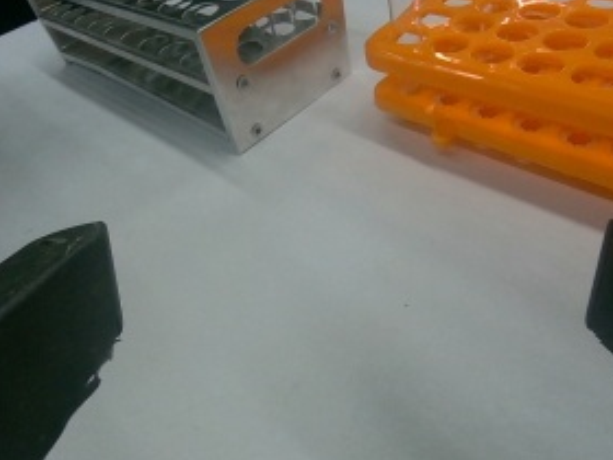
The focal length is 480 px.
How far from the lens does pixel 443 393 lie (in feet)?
0.53

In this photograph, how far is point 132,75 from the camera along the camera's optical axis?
33.2 centimetres

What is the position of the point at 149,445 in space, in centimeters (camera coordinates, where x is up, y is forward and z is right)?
(-7.7, 17.0, -5.6)

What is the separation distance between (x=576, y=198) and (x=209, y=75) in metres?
0.19

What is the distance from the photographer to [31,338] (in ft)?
0.21

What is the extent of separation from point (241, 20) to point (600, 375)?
0.722ft

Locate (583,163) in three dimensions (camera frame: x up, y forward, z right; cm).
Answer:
(2.8, 19.7, 11.6)

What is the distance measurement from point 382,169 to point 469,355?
0.11m

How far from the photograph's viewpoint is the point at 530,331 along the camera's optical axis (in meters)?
0.17

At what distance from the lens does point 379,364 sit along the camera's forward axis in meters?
0.17

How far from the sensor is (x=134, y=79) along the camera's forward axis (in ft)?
1.09

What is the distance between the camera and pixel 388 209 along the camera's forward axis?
227 mm

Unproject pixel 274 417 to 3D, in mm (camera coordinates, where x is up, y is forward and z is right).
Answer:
(-67, 168, -11)

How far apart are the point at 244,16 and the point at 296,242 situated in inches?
4.62

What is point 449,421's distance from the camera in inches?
6.09

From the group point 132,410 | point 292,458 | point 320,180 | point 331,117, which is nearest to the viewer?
point 292,458

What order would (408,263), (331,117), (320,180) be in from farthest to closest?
(331,117)
(320,180)
(408,263)

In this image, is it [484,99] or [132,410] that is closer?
[132,410]

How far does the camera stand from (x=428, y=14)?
252 millimetres

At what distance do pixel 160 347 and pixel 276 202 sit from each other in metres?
0.09

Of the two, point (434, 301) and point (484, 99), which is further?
point (484, 99)

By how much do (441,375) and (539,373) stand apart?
0.03 metres

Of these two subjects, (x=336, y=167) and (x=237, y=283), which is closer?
(x=237, y=283)
